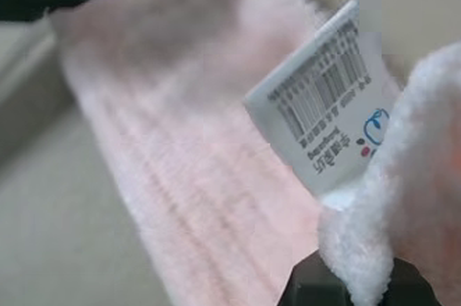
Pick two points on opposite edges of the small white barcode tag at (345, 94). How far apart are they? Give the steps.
True size ≈ 2.9 cm
Opposite edges: (280, 156), (383, 60)
Size in pixels = √((383 - 280)² + (156 - 60)²) = 141 px
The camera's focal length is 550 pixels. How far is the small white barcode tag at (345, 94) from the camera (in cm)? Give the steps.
Depth = focal length × true size / size in pixels = 550 × 2.9 / 141 = 11.3 cm
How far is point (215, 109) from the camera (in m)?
0.227
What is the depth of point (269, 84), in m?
0.113
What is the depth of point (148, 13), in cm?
27.3
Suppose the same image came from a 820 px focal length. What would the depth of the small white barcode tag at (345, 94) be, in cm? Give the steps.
Depth = focal length × true size / size in pixels = 820 × 2.9 / 141 = 16.9 cm
